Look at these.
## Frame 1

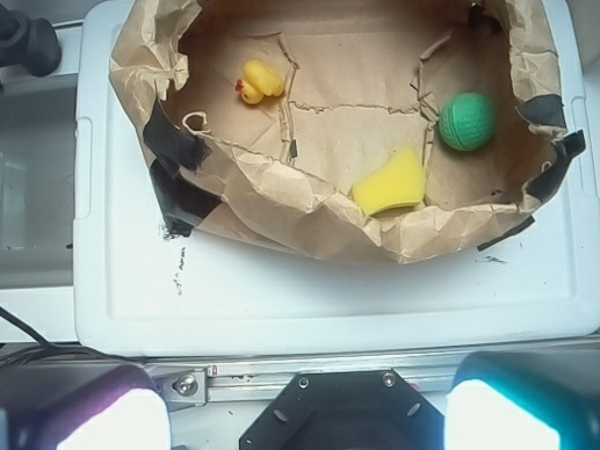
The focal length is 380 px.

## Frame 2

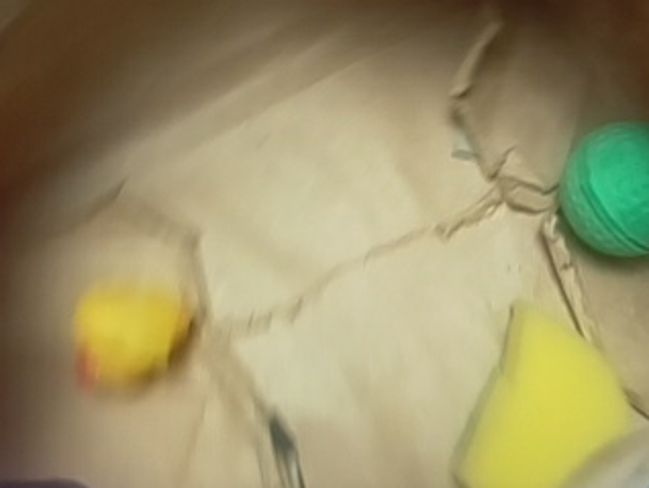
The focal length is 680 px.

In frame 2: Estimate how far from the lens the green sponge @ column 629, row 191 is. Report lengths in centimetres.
19.5 centimeters from the camera.
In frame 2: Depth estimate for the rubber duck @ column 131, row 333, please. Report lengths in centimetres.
The rubber duck @ column 131, row 333 sits about 20.5 centimeters away.
